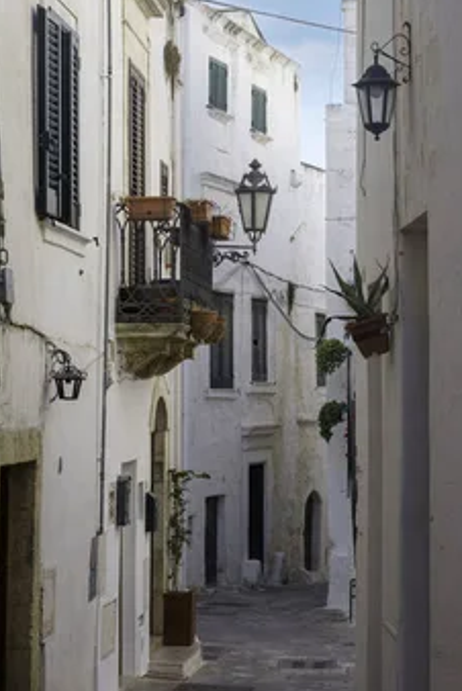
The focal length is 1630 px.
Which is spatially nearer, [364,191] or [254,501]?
[364,191]

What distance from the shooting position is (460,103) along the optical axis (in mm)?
7295

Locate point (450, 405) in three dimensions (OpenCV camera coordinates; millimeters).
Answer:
(1012, 277, 7474)

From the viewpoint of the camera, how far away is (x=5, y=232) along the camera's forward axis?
36.3ft

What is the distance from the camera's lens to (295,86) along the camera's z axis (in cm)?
3646

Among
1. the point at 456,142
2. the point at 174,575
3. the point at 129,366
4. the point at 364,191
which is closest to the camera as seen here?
the point at 456,142

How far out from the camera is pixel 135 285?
16.6 metres

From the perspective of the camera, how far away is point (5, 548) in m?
12.1

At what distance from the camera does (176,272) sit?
18551 mm

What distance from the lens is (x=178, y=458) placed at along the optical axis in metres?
21.6

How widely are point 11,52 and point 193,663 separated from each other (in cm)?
936

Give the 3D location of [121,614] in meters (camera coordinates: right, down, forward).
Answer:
(-1.15, 2.82, 16.96)

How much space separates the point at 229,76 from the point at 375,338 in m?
23.2

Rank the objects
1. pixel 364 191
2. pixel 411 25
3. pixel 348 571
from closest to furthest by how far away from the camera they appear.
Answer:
pixel 411 25, pixel 364 191, pixel 348 571

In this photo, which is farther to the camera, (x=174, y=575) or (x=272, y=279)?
(x=272, y=279)

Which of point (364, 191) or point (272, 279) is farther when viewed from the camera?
point (272, 279)

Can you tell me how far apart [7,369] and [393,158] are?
321 centimetres

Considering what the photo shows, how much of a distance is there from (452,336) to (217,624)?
60.7 ft

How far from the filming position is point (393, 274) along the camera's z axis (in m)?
9.47

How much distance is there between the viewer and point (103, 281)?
50.6 feet

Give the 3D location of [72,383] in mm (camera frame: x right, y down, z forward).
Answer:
(-1301, 311, 13389)

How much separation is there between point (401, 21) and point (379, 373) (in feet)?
7.39

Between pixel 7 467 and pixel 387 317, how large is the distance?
12.2 ft
